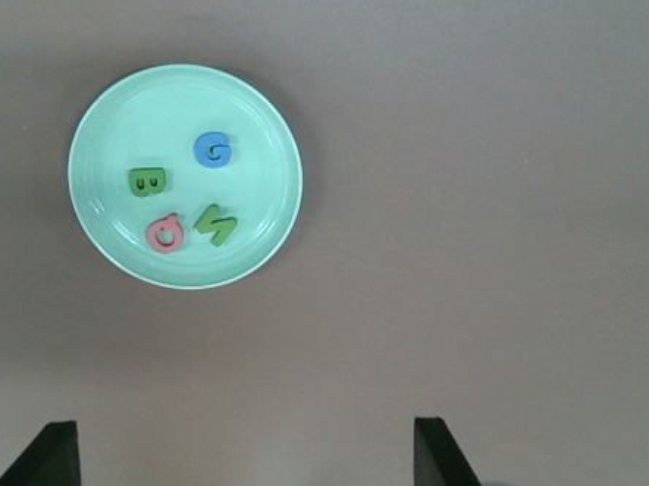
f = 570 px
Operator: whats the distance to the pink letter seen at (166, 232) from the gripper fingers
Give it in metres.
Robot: 0.370
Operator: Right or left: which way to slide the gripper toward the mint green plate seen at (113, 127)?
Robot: left
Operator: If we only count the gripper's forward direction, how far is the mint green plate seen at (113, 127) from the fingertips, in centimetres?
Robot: 33.7
